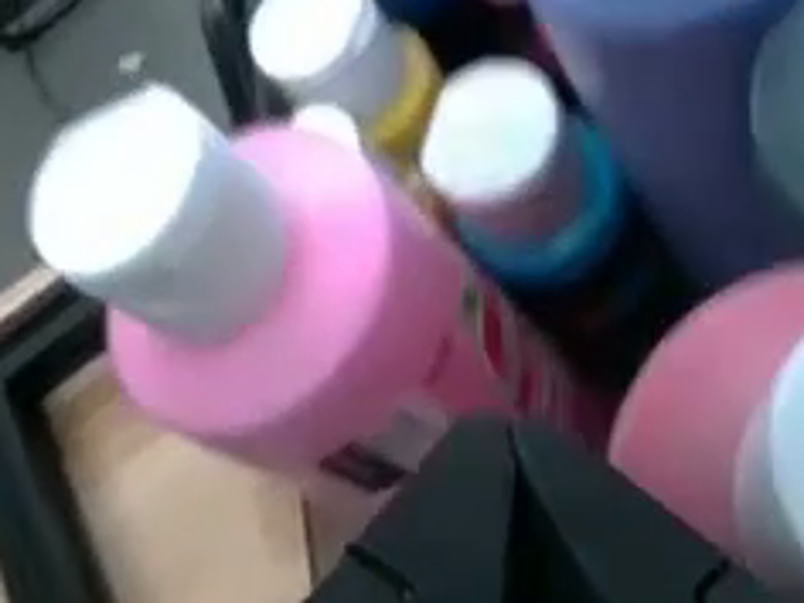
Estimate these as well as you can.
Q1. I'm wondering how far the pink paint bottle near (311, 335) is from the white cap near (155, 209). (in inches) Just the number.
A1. 1.1

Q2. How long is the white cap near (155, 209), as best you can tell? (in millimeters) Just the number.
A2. 37

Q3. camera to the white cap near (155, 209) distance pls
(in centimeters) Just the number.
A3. 13.8

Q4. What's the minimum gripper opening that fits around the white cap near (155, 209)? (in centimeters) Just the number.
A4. 2.5

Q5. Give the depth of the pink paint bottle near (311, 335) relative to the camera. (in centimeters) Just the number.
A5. 15.2

